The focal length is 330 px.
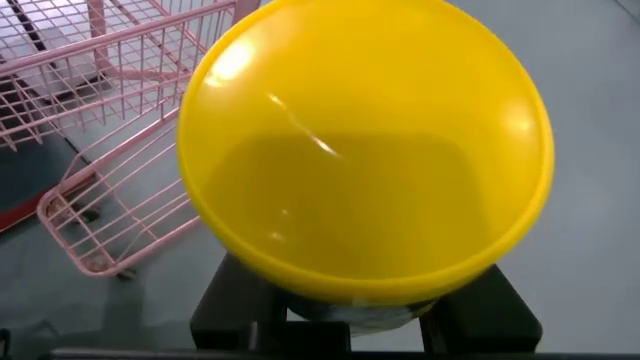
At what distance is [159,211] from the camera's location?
932mm

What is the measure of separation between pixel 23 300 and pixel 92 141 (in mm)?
447

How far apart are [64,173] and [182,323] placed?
494 mm

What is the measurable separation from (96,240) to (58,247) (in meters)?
0.11

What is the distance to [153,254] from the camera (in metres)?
0.91

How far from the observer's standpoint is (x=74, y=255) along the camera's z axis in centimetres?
76.1

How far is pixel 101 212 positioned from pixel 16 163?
0.724 ft

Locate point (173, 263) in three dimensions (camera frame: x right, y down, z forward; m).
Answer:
(-0.422, 0.233, 0.914)

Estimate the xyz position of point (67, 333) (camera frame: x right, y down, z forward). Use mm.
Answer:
(-636, 378, 798)

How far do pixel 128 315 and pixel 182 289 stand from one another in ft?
0.46

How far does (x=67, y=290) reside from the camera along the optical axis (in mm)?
815

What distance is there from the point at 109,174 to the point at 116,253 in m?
0.23

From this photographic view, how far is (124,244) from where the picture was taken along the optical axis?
0.86 metres

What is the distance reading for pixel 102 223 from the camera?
2.854 feet

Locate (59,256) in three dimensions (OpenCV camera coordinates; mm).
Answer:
(-681, 194, 827)

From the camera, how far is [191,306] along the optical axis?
87.6cm

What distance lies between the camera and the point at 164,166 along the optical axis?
98.3 centimetres

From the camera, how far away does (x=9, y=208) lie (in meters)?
0.77
